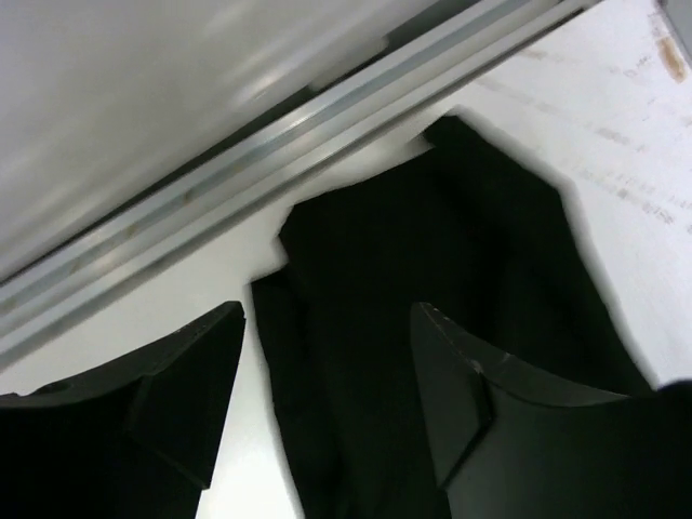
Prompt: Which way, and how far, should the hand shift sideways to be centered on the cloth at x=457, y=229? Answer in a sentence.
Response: To be in line with the cloth at x=457, y=229, the fingertips should slide 0.078 m to the right.

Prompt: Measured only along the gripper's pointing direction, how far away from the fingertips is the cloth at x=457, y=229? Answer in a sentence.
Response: The cloth at x=457, y=229 lies ahead of the gripper tips, along the gripper axis, by 0.112 m.

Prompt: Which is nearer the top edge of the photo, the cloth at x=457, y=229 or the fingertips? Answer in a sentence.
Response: The cloth at x=457, y=229 is nearer the top of the photo than the fingertips.

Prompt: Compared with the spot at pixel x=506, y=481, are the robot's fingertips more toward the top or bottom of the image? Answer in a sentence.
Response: The robot's fingertips are nearer the top of the image than the spot at pixel x=506, y=481.

